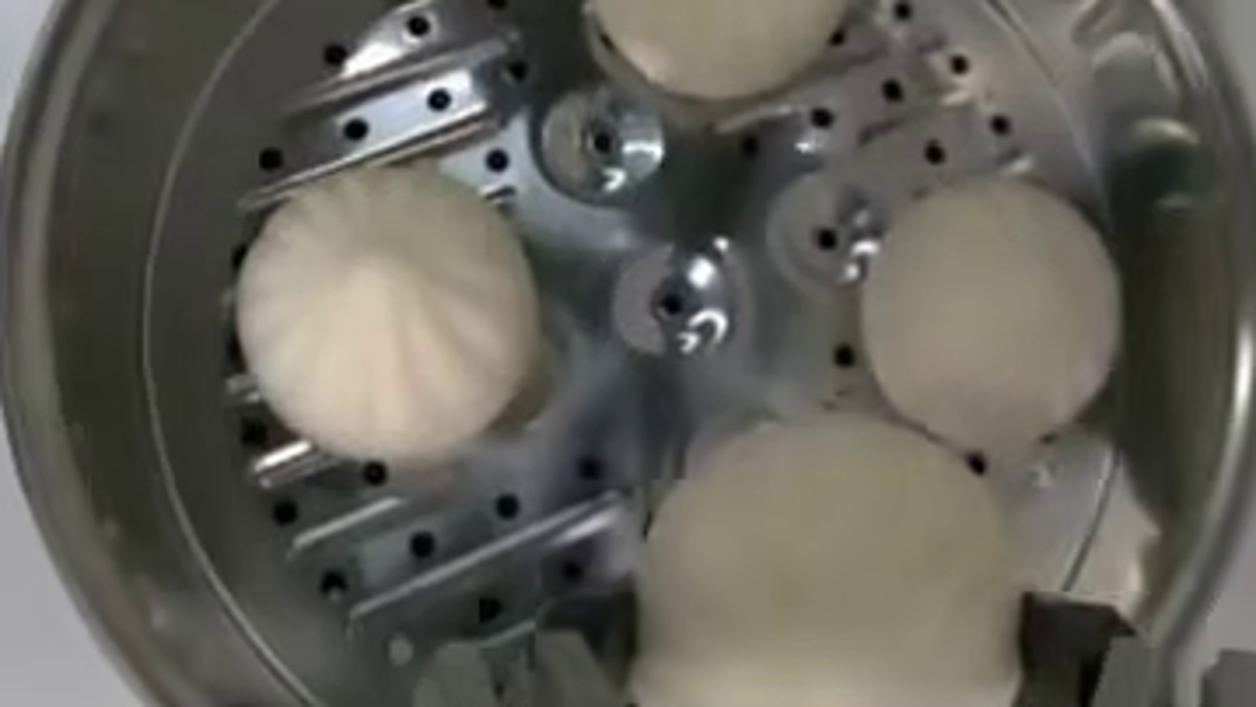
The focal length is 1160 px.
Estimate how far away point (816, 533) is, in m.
0.230
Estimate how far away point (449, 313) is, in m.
0.282
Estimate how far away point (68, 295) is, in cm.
25.4
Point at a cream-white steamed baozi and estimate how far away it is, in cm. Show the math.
Position in the image: (390, 306)
Edges: (236, 315), (537, 315)
Size in the image = 537 − 236 = 301 px
Real size ≈ 7.2 cm
Depth = focal length × real size / size in the image = 1160 × 7.2 / 301 = 27.7 cm
